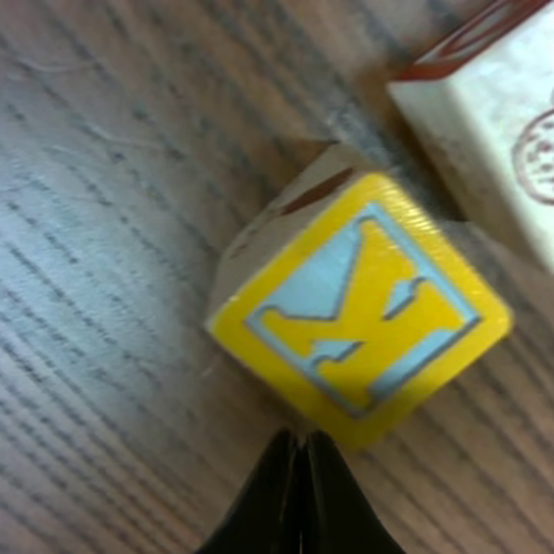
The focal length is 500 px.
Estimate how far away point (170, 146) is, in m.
0.084
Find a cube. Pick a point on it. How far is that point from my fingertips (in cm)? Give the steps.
Where the fingertips would meet: at (297, 458), depth: about 9.5 cm
Cube: at (356, 313), depth: about 6.4 cm
Ahead = object depth - fingertip depth = 6.4 - 9.5 = -3.1 cm
Right of the fingertips: about 0.8 cm
Down from the fingertips: about -3.0 cm
Total distance = sqrt(ahead^2 + right^2 + down^2) = sqrt((-3.1)^2 + 0.8^2 + (-3.0)^2) = 4.4 cm
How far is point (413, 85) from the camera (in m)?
0.066
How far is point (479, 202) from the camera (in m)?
0.073
